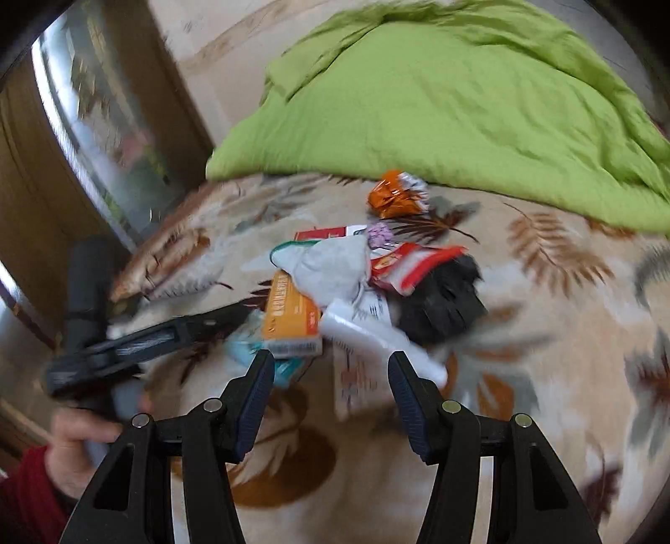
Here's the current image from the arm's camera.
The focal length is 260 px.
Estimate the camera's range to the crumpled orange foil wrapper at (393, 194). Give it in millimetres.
approximately 299 millimeters
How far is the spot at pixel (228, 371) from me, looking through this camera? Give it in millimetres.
approximately 223 millimeters
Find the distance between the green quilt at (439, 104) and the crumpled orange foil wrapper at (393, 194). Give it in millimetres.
approximately 226 millimeters
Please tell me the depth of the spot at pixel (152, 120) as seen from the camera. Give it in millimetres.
approximately 667 millimeters
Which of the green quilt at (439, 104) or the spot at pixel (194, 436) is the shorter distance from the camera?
the spot at pixel (194, 436)
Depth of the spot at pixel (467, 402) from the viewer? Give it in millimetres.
approximately 152 millimeters
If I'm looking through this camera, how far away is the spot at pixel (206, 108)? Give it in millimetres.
approximately 838 millimeters
